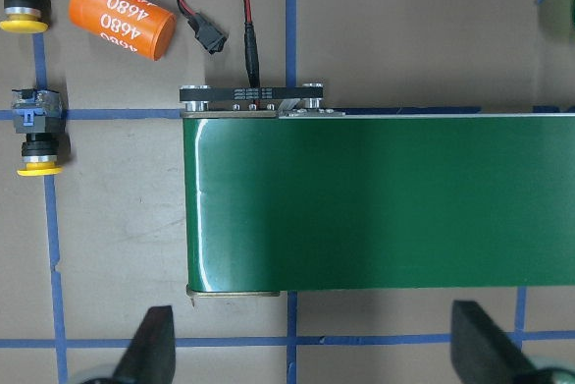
Would taping a card over the left half of the image leave the plain orange cylinder at (x=101, y=8) mostly uncovered?
=> no
Were the plain orange cylinder at (x=101, y=8) dragged directly away from the gripper, would it drift left or right in this view?
=> left
